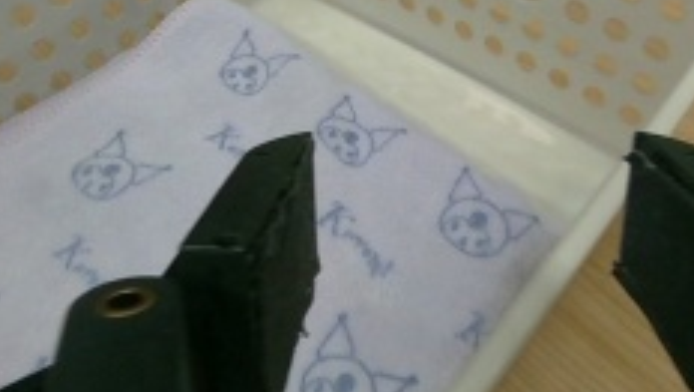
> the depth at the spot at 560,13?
The depth of the spot at 560,13 is 21.5 cm.
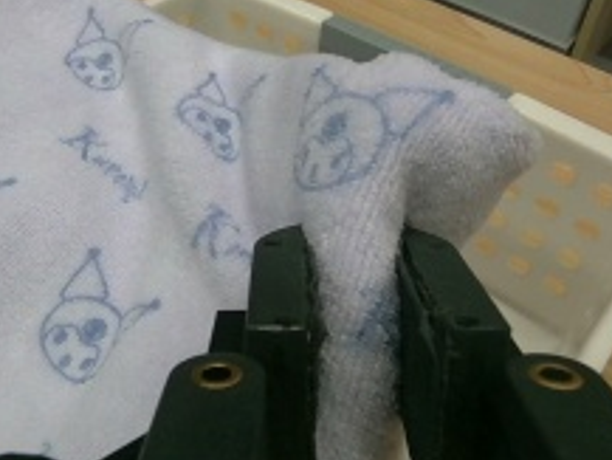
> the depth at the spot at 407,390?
The depth of the spot at 407,390 is 8.6 cm.
